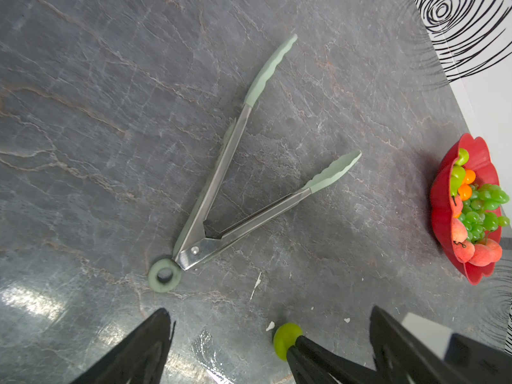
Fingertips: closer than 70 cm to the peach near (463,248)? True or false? true
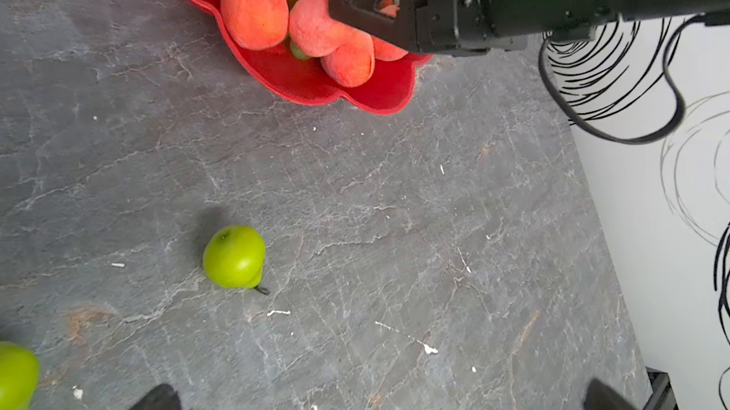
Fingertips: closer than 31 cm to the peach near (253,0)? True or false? true
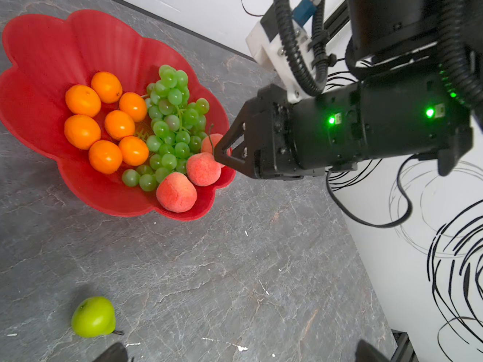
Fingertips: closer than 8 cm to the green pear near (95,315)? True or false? false
